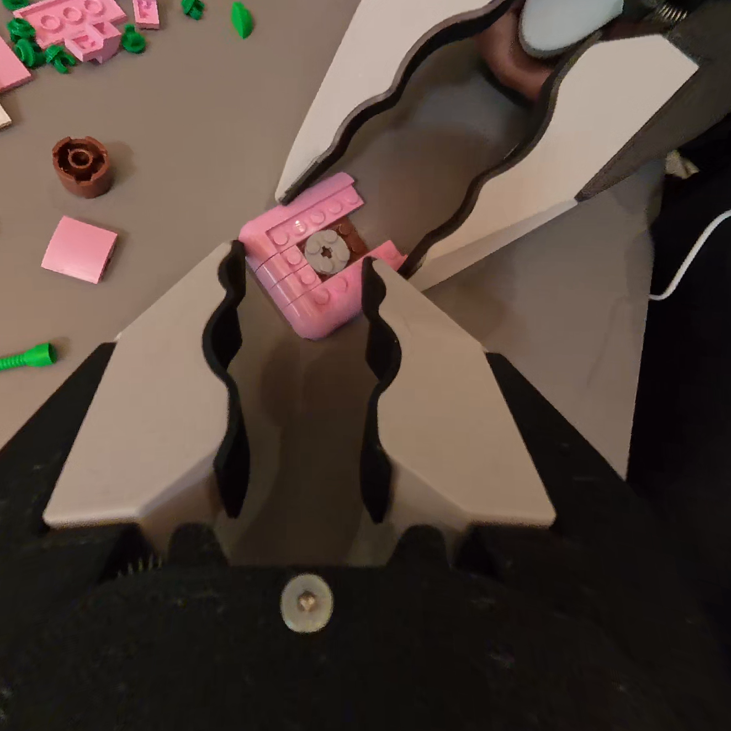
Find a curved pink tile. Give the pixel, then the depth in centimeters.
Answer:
(79, 249), 12.0 centimeters

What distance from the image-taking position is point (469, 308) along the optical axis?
17.8 cm

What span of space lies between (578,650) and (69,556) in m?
0.061

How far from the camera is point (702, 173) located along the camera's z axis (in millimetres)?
234

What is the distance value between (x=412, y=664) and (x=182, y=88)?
0.570 ft

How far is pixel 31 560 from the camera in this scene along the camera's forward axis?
0.188 ft

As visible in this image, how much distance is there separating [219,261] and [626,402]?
17.3 centimetres

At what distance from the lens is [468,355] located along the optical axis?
96 mm

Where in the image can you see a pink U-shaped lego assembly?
[301, 289]

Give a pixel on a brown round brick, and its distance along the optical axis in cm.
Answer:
(80,166), 11.7 cm

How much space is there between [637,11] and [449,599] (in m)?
0.143

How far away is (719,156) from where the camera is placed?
225mm

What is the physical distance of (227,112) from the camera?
0.483ft

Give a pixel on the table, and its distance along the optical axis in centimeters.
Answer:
(186, 126), 14.1 centimeters

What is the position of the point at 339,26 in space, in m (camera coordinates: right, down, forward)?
(-0.011, -0.146, 0.170)

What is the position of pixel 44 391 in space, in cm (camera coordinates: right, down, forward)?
(-9.2, 0.6, 11.9)

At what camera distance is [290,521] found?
0.143 meters

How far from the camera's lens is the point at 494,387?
0.090 metres
